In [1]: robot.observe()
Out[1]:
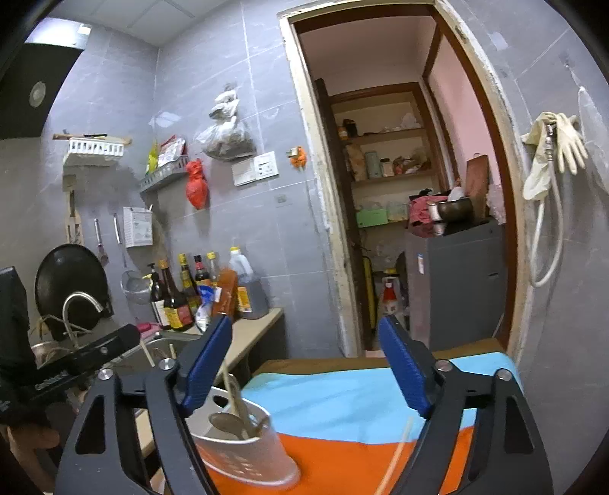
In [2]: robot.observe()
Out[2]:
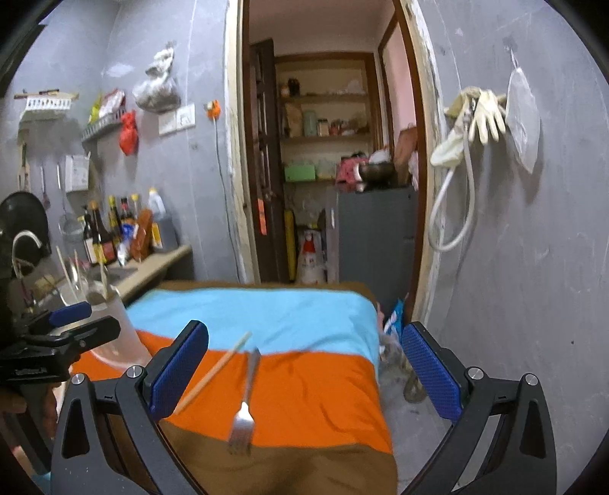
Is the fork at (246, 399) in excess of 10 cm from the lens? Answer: Yep
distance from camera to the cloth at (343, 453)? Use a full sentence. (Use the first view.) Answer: The distance between the lens and the cloth at (343, 453) is 22.8 cm.
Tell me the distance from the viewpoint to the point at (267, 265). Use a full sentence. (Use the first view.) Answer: The distance between the lens and the point at (267, 265) is 83.4 cm.
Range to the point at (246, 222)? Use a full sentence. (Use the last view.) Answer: The depth of the point at (246, 222) is 84.1 cm.
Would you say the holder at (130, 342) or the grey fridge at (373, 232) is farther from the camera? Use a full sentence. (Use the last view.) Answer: Given the holder at (130, 342) and the grey fridge at (373, 232), the farther one from the lens is the grey fridge.
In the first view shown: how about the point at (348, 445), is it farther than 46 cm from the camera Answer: Nope
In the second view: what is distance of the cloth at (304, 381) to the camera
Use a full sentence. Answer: From the lens, the cloth at (304, 381) is about 28.0 cm away.
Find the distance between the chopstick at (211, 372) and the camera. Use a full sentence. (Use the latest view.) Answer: In camera coordinates, the chopstick at (211, 372) has a depth of 28.7 cm.
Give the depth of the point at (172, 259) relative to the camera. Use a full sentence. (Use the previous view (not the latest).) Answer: The point at (172, 259) is at a depth of 97.1 cm.
